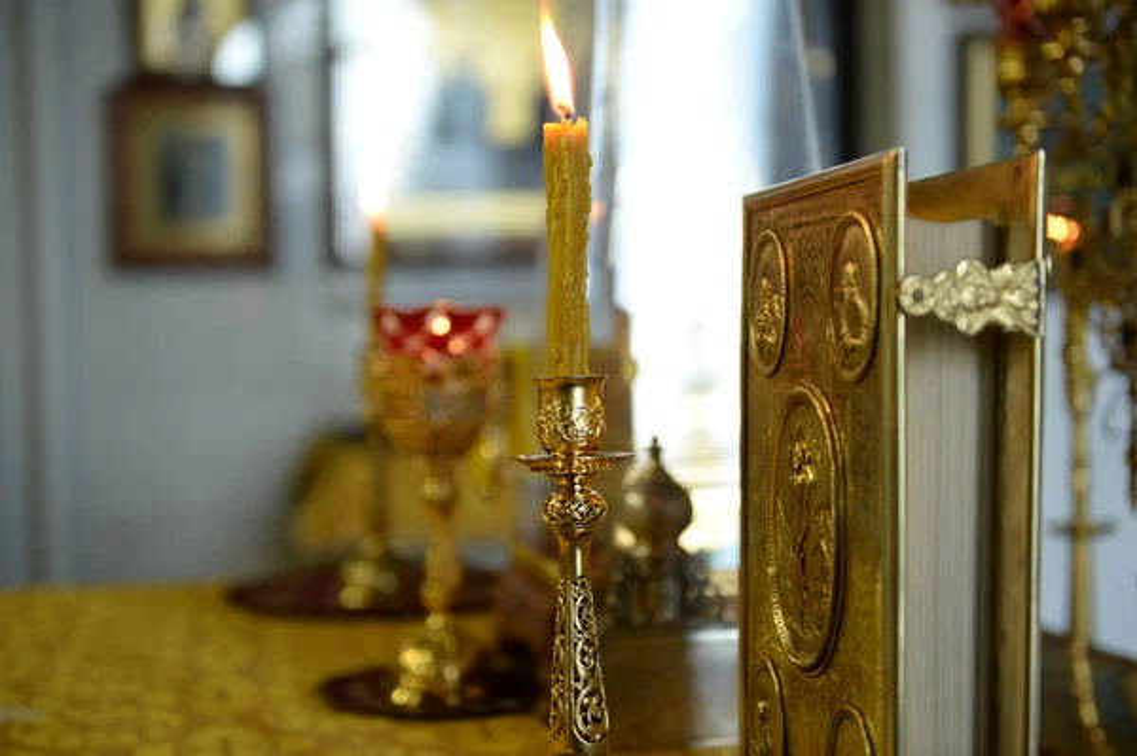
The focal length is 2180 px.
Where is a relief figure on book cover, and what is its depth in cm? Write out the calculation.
Location: (804, 529)
Edge pixels: (804, 669), (808, 381)
Size in the image = √((808 - 804)² + (669 - 381)²) = 288 px
Real size ≈ 13.1 cm
Depth = focal length × real size / size in the image = 2180 × 13.1 / 288 = 99.2 cm
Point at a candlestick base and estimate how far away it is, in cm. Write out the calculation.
Location: (433, 690)
Edge pixels: (321, 694), (535, 679)
Size in the image = √((535 - 321)² + (694 - 679)²) = 215 px
Real size ≈ 12.5 cm
Depth = focal length × real size / size in the image = 2180 × 12.5 / 215 = 126.7 cm
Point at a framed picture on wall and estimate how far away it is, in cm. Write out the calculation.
Location: (188, 175)
Edge pixels: (175, 82), (201, 266)
Size in the image = √((201 - 175)² + (266 - 82)²) = 186 px
Real size ≈ 26.5 cm
Depth = focal length × real size / size in the image = 2180 × 26.5 / 186 = 310.6 cm
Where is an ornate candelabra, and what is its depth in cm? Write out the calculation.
Location: (434, 432)
Edge pixels: (431, 717), (438, 304)
Size in the image = √((438 - 431)² + (717 - 304)²) = 413 px
Real size ≈ 24.4 cm
Depth = focal length × real size / size in the image = 2180 × 24.4 / 413 = 128.8 cm
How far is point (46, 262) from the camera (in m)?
3.02
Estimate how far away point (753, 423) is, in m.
1.05
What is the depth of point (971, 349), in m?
0.95
